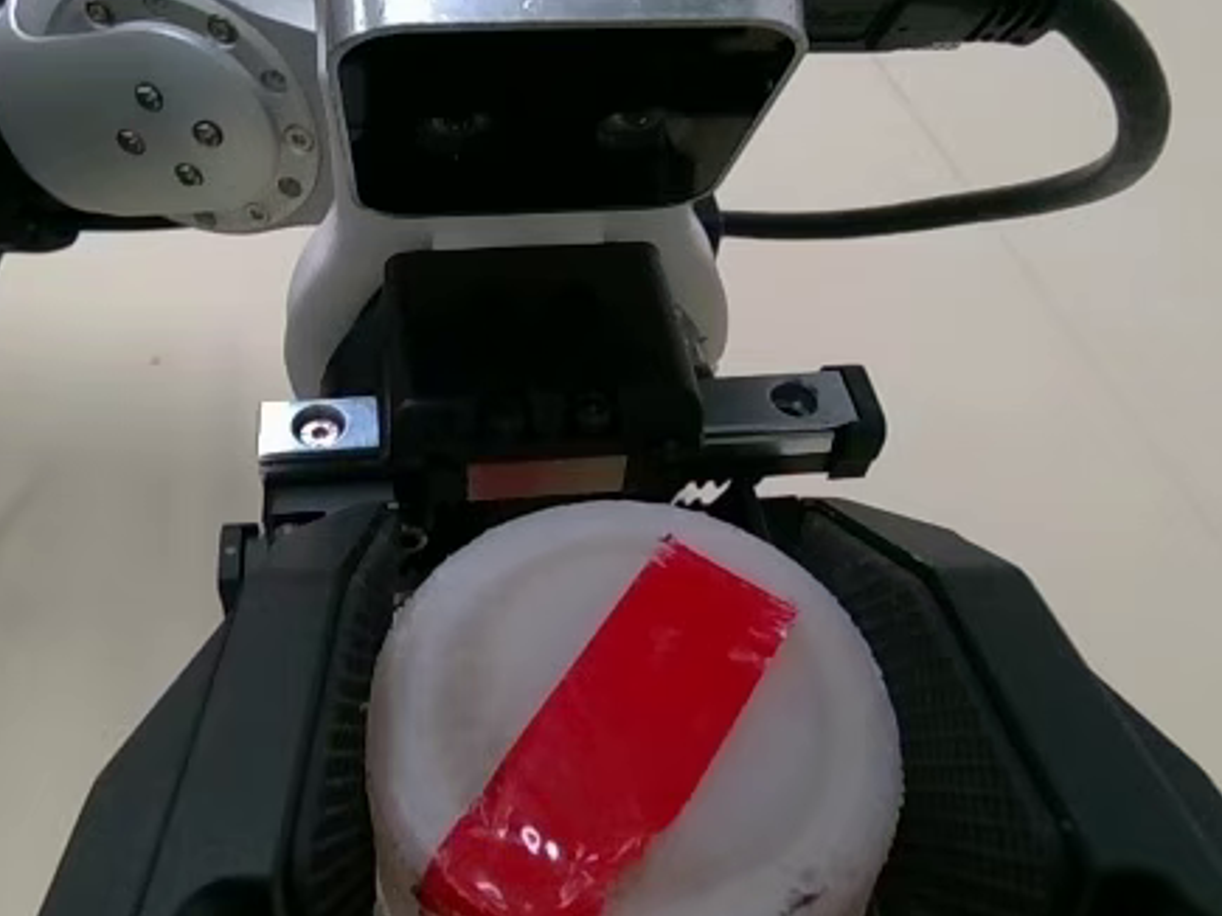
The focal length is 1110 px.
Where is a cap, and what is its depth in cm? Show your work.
Location: (633, 813)
Edges: (372, 797), (900, 797)
Size in pixels = 900 - 372 = 528 px
True size ≈ 3.5 cm
Distance = focal length · true size / size in pixels = 1110 · 3.5 / 528 = 7.4 cm
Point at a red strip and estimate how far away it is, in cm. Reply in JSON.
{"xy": [608, 754], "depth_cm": 7.0}
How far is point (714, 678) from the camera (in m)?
0.07
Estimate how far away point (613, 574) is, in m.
0.08
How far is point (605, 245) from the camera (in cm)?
13.2
